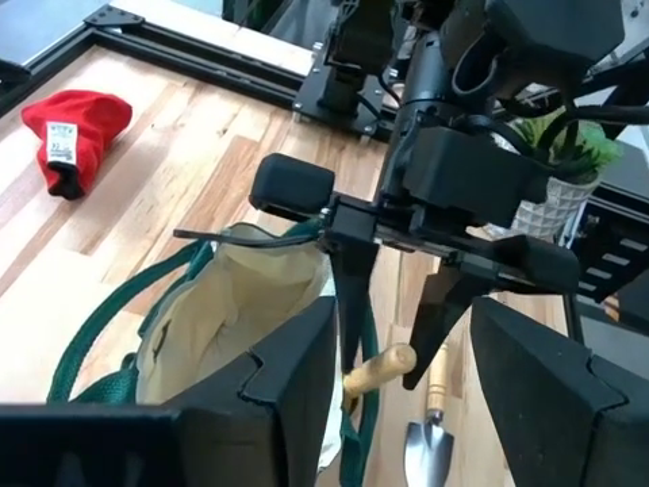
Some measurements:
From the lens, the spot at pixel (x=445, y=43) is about 8.7 inches away.
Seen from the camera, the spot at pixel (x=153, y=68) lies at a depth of 26.8 inches.
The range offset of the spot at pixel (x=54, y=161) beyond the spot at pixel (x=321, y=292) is 3.3 inches.
